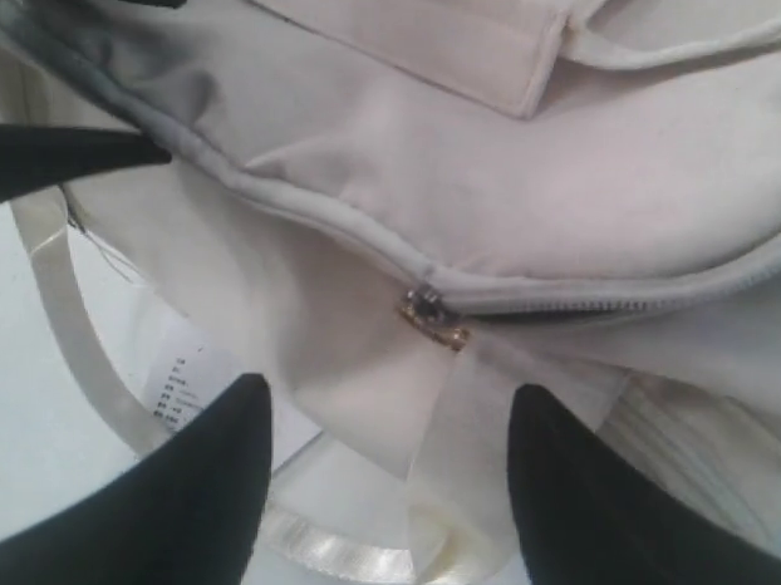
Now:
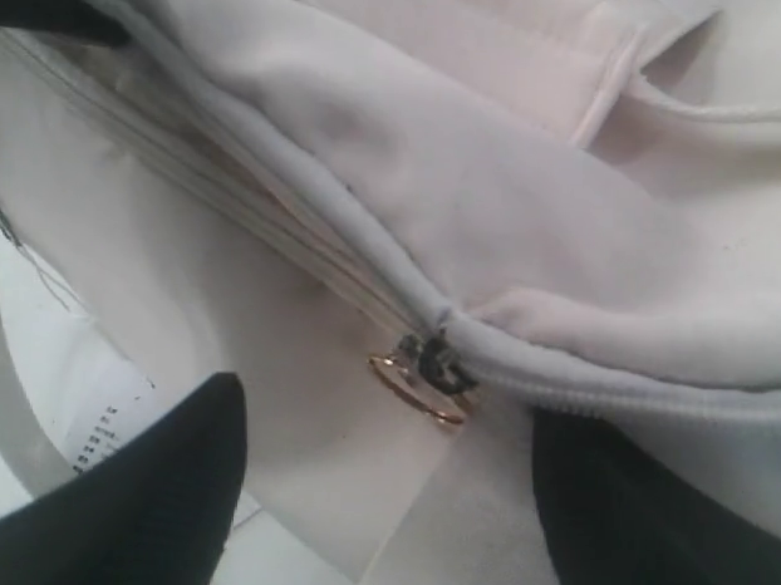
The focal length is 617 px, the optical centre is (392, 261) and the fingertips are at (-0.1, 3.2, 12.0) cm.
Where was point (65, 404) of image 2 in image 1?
[141, 361]
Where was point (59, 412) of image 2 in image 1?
[136, 367]
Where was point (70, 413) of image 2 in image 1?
[146, 368]
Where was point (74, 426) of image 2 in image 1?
[151, 378]
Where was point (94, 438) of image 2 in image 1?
[169, 386]
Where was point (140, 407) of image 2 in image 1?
[203, 356]
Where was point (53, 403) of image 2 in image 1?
[131, 361]
